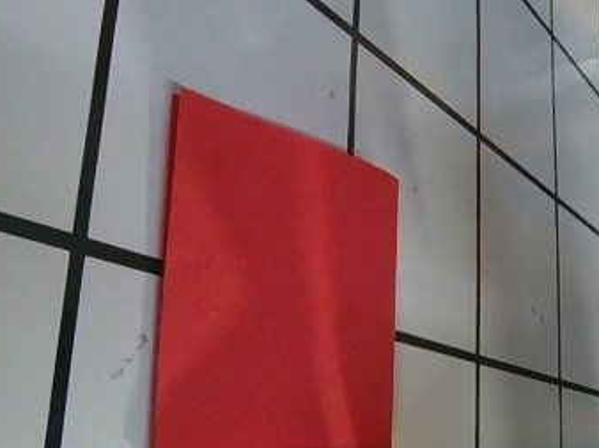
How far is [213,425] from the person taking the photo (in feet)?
0.558

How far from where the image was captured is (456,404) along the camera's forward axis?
0.275 metres

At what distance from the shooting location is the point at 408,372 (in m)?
0.250

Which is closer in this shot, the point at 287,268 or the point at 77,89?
the point at 77,89

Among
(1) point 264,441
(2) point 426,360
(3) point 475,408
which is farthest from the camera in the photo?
(3) point 475,408

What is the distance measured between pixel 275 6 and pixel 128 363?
0.389ft

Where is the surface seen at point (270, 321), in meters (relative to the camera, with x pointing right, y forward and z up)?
(-0.008, 0.193, -0.027)

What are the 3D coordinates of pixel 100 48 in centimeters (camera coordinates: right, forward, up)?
(-4.6, 15.9, 4.0)

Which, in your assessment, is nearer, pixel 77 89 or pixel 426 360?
pixel 77 89

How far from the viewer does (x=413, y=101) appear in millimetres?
279

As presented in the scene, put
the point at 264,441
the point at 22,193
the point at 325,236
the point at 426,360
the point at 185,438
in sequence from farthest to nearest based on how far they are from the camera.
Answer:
1. the point at 426,360
2. the point at 325,236
3. the point at 264,441
4. the point at 185,438
5. the point at 22,193

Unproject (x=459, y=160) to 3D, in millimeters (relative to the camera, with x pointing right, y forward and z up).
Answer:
(67, 306, 26)

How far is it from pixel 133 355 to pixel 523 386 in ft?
0.764

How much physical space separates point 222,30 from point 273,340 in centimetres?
8.6

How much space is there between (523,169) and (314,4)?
177 millimetres

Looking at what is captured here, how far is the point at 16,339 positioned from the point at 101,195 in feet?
0.124

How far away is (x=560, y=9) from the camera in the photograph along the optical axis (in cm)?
44.8

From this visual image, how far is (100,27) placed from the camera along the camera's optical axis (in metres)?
0.160

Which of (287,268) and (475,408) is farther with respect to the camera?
(475,408)

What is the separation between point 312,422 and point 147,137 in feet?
0.310

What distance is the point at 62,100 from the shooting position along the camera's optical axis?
14.9 centimetres

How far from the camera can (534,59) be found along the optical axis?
15.68 inches

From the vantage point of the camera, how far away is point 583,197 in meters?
0.441
